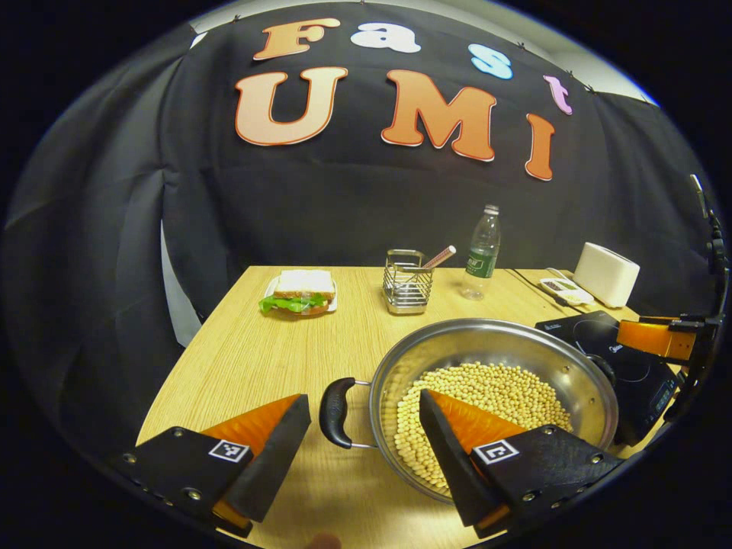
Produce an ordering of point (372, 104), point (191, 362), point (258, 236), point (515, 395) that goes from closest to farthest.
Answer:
1. point (515, 395)
2. point (191, 362)
3. point (372, 104)
4. point (258, 236)

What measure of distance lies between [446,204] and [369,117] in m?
0.374

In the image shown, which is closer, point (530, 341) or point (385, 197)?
point (530, 341)

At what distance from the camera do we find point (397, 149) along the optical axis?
0.597 meters

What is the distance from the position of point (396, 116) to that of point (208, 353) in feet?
2.463

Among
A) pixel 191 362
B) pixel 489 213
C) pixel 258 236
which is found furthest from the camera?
pixel 258 236

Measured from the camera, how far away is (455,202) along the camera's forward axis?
27.07 inches

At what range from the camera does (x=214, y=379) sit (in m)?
0.233

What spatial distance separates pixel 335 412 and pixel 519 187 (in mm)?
901

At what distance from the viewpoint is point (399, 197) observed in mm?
665

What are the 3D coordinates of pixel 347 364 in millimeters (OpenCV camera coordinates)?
(-24, 135, 302)

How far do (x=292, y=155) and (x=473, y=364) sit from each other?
0.689 meters

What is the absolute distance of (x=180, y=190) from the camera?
0.544 meters

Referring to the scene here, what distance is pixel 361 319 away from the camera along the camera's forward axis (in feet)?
1.345

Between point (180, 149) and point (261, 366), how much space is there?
75.4 centimetres

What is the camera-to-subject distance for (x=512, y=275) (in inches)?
25.84

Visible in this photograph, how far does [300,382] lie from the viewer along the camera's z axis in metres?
0.260

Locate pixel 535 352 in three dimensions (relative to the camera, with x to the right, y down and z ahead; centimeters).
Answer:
(22.7, 11.6, 25.1)

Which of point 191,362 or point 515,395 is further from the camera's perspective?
point 191,362

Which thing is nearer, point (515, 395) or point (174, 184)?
point (515, 395)

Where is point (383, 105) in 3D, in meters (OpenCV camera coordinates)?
(0.051, -0.538, 0.526)

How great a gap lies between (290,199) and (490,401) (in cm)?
69.4

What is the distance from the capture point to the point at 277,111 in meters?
0.507
